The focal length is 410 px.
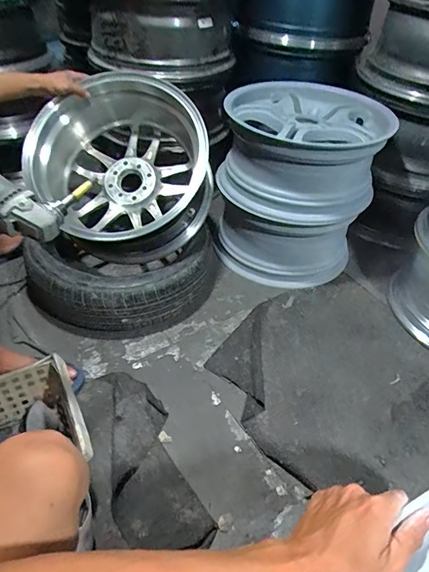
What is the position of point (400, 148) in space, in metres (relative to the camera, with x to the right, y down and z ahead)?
(0.557, -0.411, 1.212)

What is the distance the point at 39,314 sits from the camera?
1072 mm

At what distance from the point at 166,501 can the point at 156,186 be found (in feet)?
2.667

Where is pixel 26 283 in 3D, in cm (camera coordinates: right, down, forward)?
(-52.8, -0.8, 114.0)

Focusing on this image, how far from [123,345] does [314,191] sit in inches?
26.34

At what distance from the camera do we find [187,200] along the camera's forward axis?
1009 mm

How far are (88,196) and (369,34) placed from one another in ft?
3.515

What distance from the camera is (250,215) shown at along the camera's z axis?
1214mm

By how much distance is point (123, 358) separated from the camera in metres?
1.004

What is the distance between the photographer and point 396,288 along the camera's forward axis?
122.0cm

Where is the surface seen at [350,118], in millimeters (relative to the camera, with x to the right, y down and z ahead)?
(389, -477, 1157)

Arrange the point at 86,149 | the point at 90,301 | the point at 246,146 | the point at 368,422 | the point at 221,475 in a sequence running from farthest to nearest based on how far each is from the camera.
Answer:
the point at 86,149 → the point at 246,146 → the point at 90,301 → the point at 368,422 → the point at 221,475

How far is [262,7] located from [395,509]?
1.415 meters

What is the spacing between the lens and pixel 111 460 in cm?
80.4

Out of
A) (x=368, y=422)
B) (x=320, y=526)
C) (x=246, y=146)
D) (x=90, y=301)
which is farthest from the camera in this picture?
(x=246, y=146)

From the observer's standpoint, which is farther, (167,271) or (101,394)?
(167,271)

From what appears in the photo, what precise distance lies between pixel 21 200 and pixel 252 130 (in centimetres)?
66.7

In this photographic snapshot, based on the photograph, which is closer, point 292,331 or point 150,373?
point 150,373

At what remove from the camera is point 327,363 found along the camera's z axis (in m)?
1.005

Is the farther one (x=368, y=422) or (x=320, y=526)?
(x=368, y=422)

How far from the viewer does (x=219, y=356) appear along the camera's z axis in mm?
1011

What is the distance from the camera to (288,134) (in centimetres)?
102.0

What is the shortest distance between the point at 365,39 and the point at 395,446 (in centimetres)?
128.4
